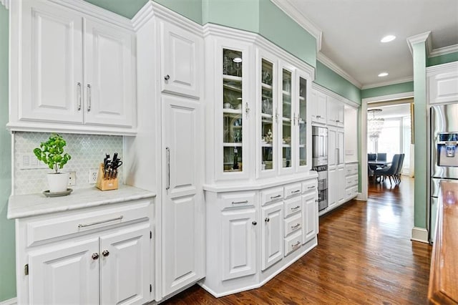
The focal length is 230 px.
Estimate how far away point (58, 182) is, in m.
1.583
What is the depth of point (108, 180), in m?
1.834
